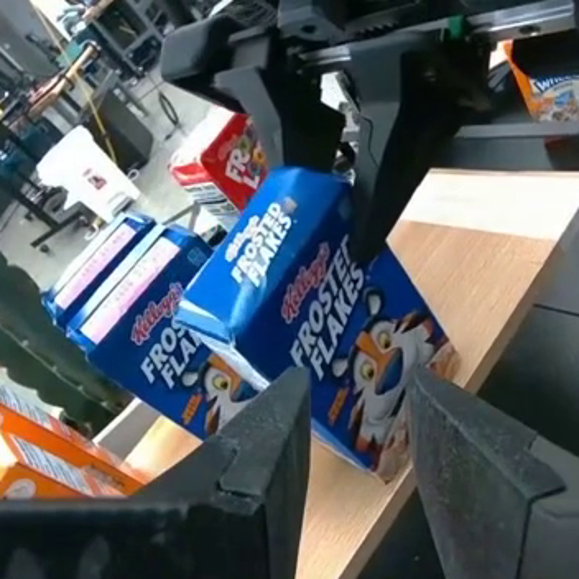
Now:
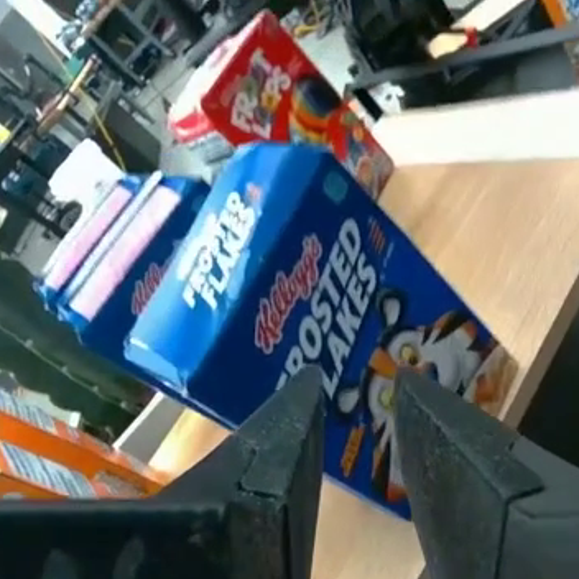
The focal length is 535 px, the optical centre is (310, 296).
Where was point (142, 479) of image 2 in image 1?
[121, 474]
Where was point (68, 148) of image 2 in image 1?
[59, 132]
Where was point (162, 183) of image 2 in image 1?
[163, 235]
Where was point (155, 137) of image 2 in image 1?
[148, 130]
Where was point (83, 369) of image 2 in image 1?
[71, 370]
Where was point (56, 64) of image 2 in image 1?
[55, 47]
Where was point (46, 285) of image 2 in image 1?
[56, 303]
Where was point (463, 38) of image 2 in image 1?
hidden
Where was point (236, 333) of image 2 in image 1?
moved
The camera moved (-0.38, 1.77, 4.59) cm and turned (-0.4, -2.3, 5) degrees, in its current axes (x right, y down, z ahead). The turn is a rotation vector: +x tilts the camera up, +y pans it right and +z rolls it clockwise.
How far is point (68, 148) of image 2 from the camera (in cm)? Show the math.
Match in image 1: (59, 132)
Lens distortion: small
Corrected for the turn = (59, 132) rotated by (0.4, 2.3, -5) degrees = (71, 152)
Shift in y = 152 − 148 = 4 px, too small to triangulate
Estimated depth ≈ 387.1 cm
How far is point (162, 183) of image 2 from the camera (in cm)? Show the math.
Match in image 1: (163, 235)
Lens distortion: small
Corrected for the turn = (163, 235) rotated by (0.4, 2.3, -5) degrees = (181, 244)
Shift in y = 244 − 183 = 61 px
Pixels from centre = 244 − 296 = -52 px
Depth = (focal length × move down − pixels from centre × move ahead) / shift = (535 × 1.77 − (-52) × 4.59) / 61 = (946.95 − (-238.68)) / 61 = 1185.63 / 61 = 19.4 cm
